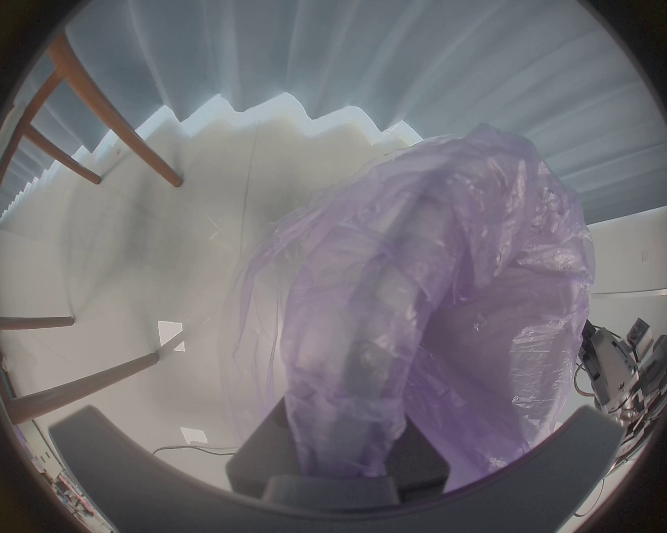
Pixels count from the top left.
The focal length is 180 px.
At what distance from the camera does pixel (235, 176) appear?
approx. 0.369 m

Work out whether pixel (263, 144) or pixel (175, 294) is the more distant one.
pixel (263, 144)

What's the depth to pixel (220, 146)?
approx. 0.358 m

